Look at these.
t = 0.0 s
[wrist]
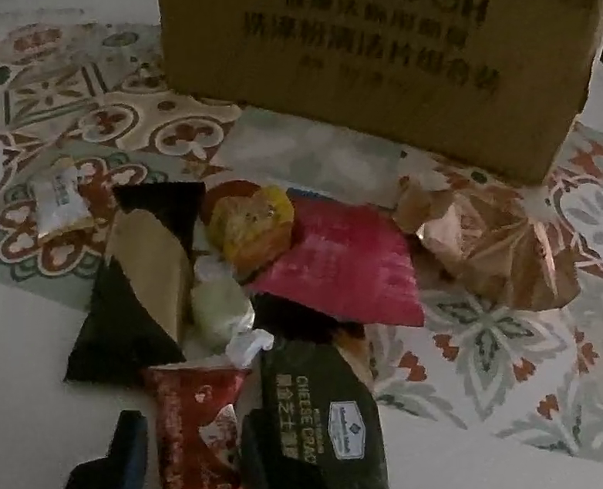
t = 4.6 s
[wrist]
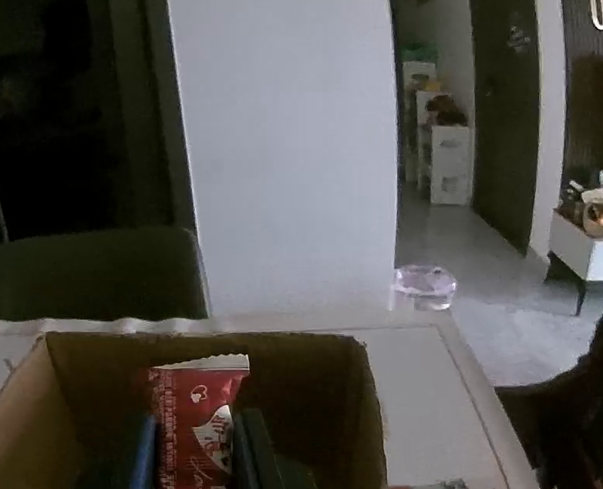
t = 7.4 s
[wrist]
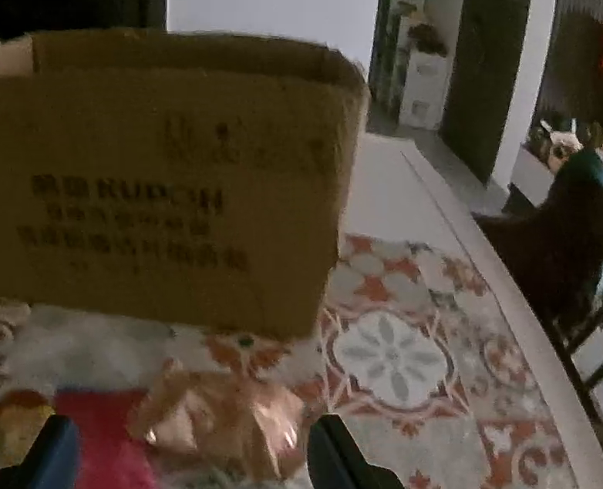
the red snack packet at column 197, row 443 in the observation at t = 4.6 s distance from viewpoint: 10.7 cm
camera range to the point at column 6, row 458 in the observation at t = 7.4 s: 16.2 cm
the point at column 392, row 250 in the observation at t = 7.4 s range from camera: 39.7 cm
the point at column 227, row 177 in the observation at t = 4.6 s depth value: 134.5 cm
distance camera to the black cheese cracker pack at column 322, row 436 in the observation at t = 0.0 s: 12.7 cm
